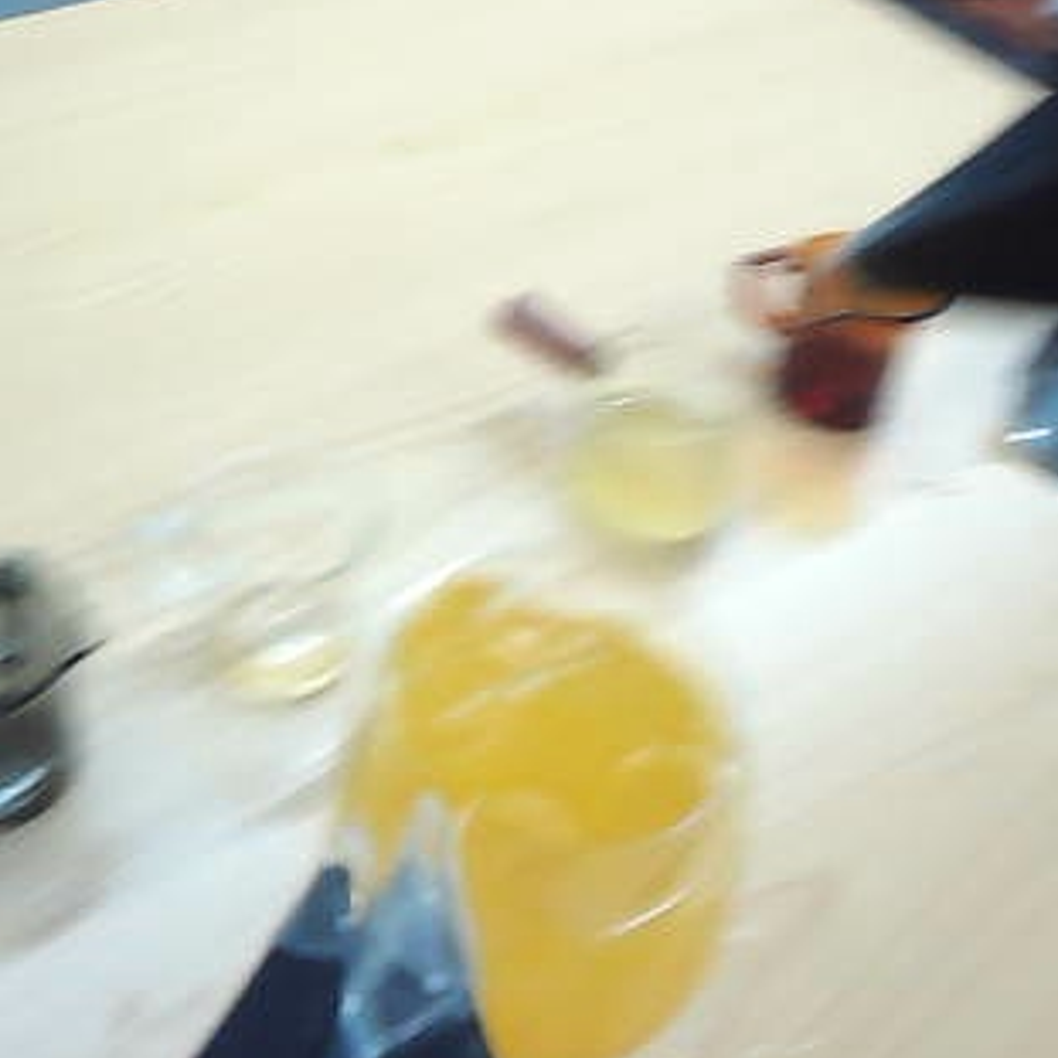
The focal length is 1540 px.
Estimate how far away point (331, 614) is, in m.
0.526
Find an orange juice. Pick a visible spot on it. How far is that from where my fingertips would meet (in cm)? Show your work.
Where the fingertips would meet: at (364, 932), depth ≈ 9.5 cm
Orange juice: at (573, 753), depth ≈ 26.6 cm
Ahead = object depth - fingertip depth = 26.6 - 9.5 = 17.1 cm
Right of the fingertips ≈ 1.9 cm
Down from the fingertips ≈ 3.8 cm
Straight-line distance = sqrt(ahead^2 + right^2 + down^2) = sqrt(17.1^2 + 1.9^2 + 3.8^2) = 17.6 cm
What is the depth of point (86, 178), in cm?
70.3
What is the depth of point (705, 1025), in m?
0.428
